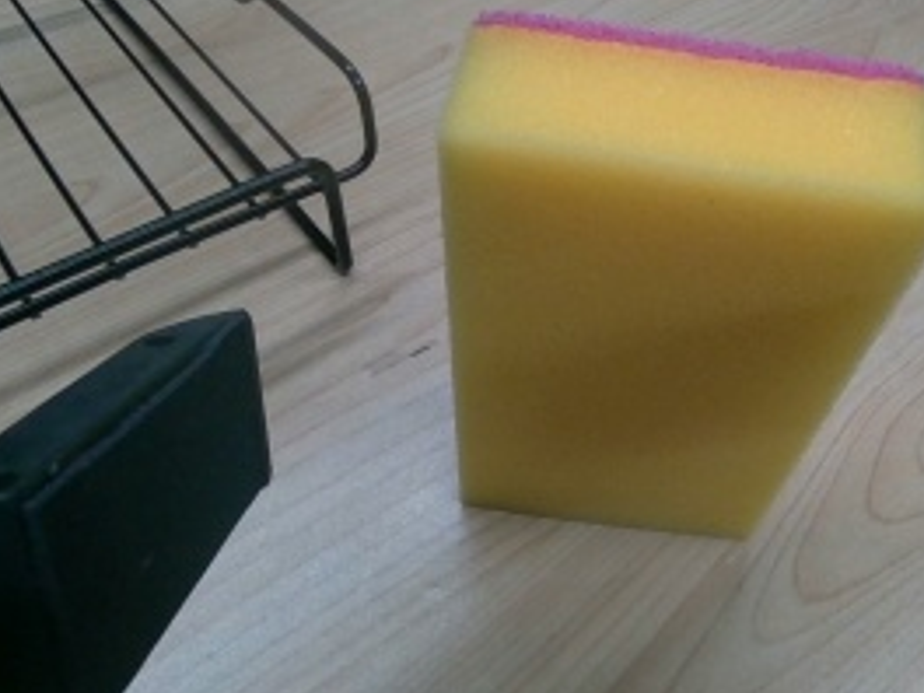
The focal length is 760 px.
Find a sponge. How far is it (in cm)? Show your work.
Pixel: (677, 267)
Edges: (446, 252), (889, 314)
Size in the image = √((889 - 446)² + (314 - 252)²) = 447 px
Real size ≈ 6.7 cm
Depth = focal length × real size / size in the image = 760 × 6.7 / 447 = 11.4 cm
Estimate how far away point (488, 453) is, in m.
0.158
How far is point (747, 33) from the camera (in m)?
0.323
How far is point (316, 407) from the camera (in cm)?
19.2
